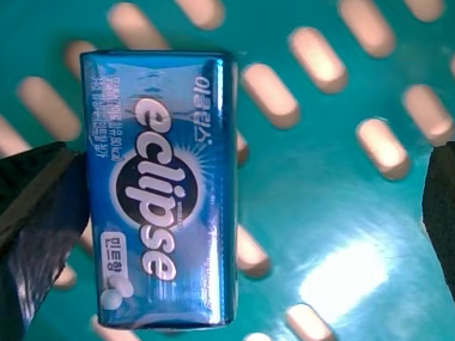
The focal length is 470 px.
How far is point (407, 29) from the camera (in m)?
0.143
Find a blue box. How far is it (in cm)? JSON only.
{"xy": [159, 109], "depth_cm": 11.0}
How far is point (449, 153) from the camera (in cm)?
11.3
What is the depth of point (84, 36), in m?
0.138
